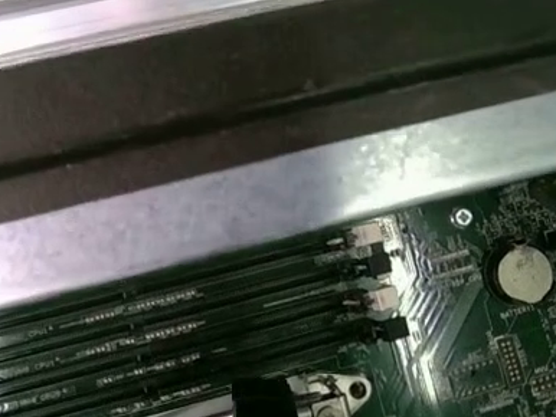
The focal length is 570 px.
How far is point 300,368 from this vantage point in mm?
193

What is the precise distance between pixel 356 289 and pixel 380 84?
0.15 metres

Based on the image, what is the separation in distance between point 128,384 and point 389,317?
8.8 centimetres

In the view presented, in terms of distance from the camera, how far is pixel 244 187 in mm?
46

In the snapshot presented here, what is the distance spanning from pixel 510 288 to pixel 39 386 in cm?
15.9

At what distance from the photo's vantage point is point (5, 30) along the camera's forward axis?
20.9cm

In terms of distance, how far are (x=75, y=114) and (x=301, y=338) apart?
0.16 m

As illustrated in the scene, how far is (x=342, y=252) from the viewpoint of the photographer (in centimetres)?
19.5

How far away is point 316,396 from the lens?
0.19m

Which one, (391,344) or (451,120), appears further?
(391,344)

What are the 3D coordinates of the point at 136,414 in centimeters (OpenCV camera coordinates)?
(-4.5, 6.6, 18.3)

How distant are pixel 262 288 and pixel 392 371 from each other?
0.05 m

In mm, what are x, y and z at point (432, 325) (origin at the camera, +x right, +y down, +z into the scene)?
(53, 40, 203)

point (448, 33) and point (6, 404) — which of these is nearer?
point (448, 33)

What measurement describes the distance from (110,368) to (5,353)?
0.03m

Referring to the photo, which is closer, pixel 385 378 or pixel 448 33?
pixel 448 33

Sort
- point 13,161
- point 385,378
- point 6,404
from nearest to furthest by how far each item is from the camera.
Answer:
point 13,161 → point 6,404 → point 385,378

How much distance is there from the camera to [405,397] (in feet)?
0.65

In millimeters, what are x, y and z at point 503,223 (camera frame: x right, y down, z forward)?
(80, 5, 211)

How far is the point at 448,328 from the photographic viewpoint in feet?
0.67

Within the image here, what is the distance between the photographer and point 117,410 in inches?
7.18

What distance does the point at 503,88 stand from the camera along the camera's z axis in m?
0.05

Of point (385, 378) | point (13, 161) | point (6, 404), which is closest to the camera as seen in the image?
point (13, 161)
